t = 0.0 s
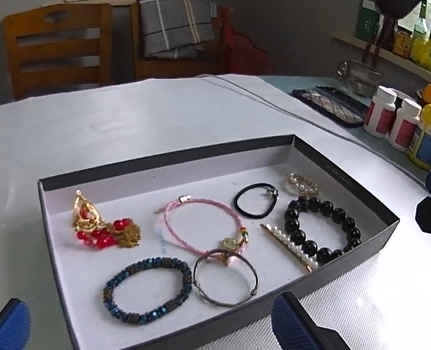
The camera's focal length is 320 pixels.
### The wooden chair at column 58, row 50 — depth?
The estimated depth of the wooden chair at column 58, row 50 from the camera is 39.5 inches.

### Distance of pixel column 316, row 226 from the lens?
Pixel column 316, row 226 is at a depth of 11.8 inches.

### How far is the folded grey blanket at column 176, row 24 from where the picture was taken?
From the lens, the folded grey blanket at column 176, row 24 is about 43.9 inches away.

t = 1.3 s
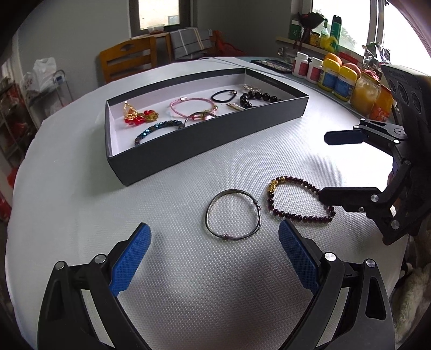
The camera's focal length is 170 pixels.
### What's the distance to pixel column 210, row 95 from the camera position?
The image puts pixel column 210, row 95 at a depth of 11.0 inches.

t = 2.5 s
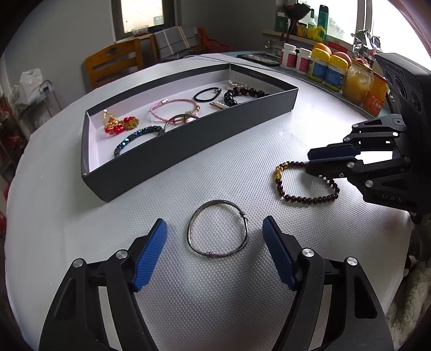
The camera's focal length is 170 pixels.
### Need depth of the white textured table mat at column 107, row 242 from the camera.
Seen from the camera, the white textured table mat at column 107, row 242 lies at a depth of 4.4 inches.

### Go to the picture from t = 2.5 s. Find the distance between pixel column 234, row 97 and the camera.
The z-distance from the camera to pixel column 234, row 97 is 9.9 inches.

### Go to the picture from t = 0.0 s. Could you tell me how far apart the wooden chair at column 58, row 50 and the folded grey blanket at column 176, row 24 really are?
A string stretched from the wooden chair at column 58, row 50 to the folded grey blanket at column 176, row 24 would measure 17.8 inches.

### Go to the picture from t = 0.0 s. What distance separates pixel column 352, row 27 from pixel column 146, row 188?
In the real scene, pixel column 352, row 27 and pixel column 146, row 188 are separated by 41.6 inches, point to point.

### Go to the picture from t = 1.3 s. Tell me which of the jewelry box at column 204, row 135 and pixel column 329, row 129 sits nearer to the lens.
Of pixel column 329, row 129 and the jewelry box at column 204, row 135, the one nearer the lens is the jewelry box at column 204, row 135.

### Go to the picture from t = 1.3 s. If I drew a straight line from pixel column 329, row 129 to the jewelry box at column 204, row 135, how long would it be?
Pixel column 329, row 129 and the jewelry box at column 204, row 135 sit about 8.9 inches from each other.

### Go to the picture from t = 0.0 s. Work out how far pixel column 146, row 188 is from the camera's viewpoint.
The image puts pixel column 146, row 188 at a depth of 11.7 inches.

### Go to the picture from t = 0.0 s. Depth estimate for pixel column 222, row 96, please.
The estimated depth of pixel column 222, row 96 from the camera is 22.4 inches.

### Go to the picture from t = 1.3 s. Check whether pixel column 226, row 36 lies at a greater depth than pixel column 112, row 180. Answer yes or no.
yes

